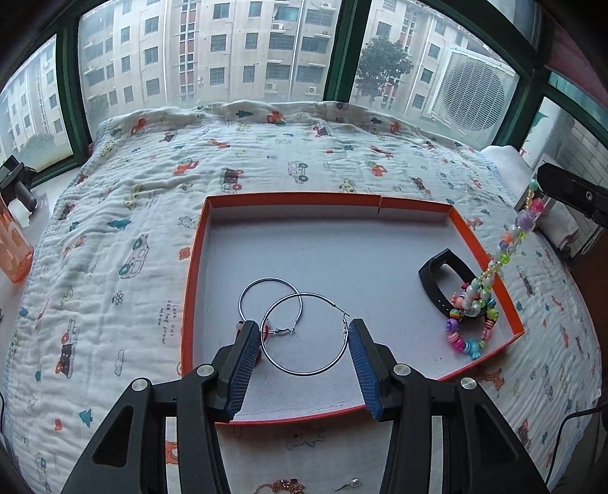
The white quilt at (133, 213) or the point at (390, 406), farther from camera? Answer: the white quilt at (133, 213)
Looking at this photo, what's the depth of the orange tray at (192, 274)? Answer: 15.6 centimeters
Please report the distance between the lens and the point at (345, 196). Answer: 23.5 centimeters
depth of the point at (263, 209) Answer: 22.6 centimeters
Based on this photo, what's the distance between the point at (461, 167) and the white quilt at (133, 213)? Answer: 63.4 centimeters
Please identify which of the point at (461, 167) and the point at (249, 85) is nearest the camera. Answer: the point at (249, 85)
